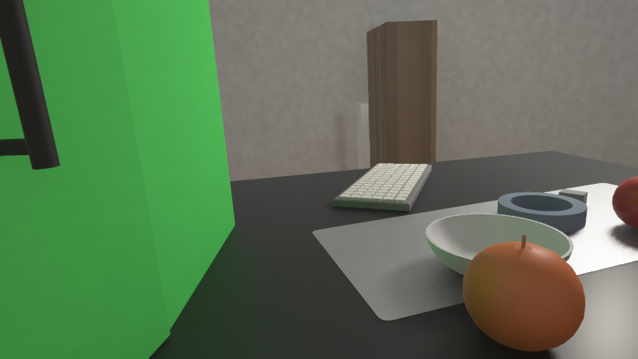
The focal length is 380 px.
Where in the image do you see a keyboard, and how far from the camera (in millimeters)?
(385, 188), 682 millimeters

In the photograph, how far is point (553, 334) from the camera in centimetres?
25.2

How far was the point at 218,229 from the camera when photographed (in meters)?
0.503

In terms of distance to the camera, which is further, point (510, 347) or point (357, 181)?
point (357, 181)

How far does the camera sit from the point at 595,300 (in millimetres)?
339

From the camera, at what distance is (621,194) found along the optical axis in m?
0.476

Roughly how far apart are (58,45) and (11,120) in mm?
55

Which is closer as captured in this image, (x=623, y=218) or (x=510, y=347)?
(x=510, y=347)

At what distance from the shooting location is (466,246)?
0.446 m

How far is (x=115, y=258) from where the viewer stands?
26.3cm

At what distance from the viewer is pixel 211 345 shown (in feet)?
1.019

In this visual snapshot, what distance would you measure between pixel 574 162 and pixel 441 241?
24.35 inches

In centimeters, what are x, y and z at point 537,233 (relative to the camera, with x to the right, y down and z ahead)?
(24.4, 6.0, 42.0)

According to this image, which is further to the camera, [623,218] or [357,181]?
[357,181]

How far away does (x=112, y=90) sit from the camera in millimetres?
261

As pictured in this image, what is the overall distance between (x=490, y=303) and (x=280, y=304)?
0.189 m

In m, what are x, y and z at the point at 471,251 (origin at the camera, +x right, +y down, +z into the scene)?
(0.178, 0.083, 0.441)

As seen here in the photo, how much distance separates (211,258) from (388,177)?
42.0 cm
